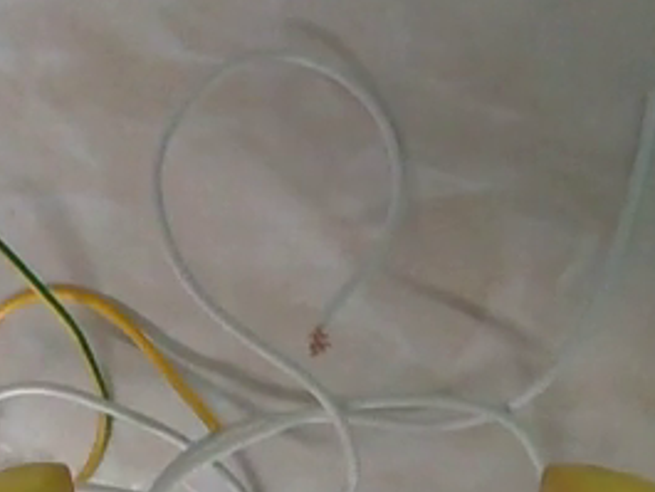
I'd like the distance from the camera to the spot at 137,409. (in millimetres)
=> 169 mm
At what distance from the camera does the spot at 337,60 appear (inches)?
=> 6.1 in
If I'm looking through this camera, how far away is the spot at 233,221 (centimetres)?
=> 16.2 cm
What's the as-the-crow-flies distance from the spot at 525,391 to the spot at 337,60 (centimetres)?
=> 6.1 cm
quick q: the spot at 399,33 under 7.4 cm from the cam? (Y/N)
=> N
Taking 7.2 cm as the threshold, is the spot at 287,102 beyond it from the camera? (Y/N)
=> Y
